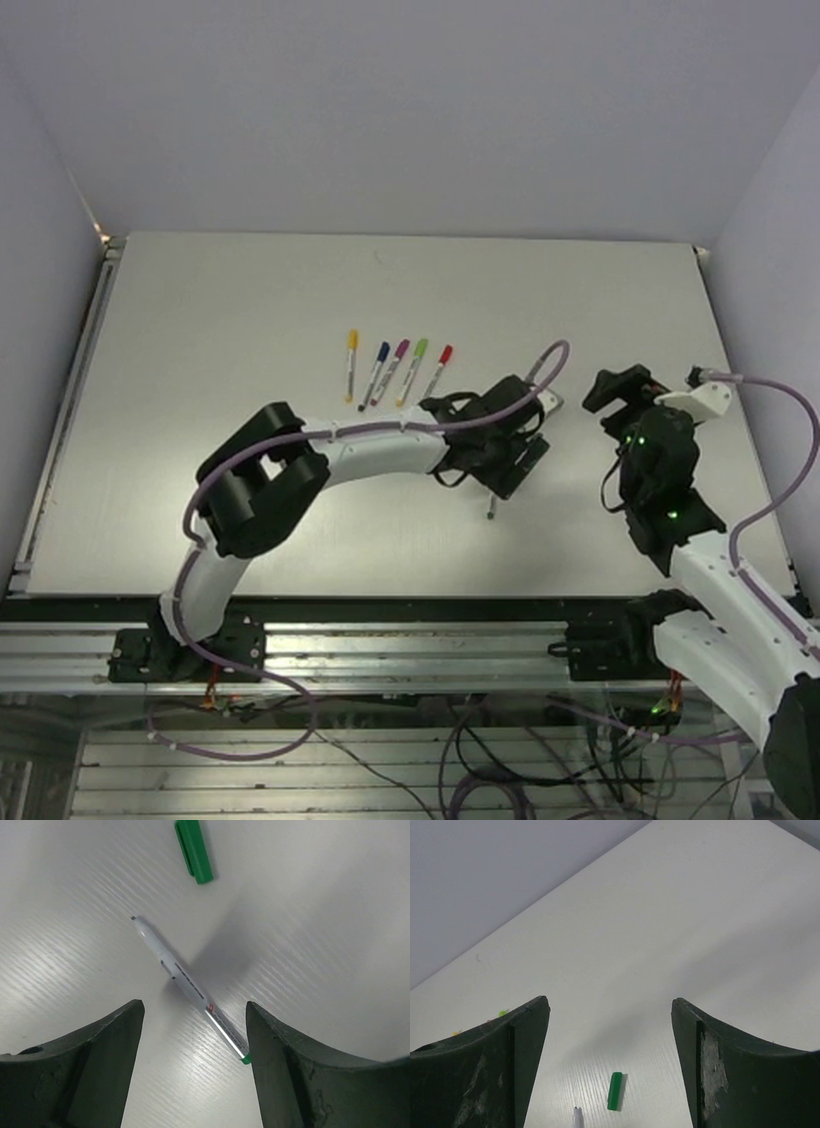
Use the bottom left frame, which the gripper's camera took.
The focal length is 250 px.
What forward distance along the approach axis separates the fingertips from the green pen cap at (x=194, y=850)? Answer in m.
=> about 0.068 metres
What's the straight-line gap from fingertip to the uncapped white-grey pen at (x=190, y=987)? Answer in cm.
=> about 2.7 centimetres
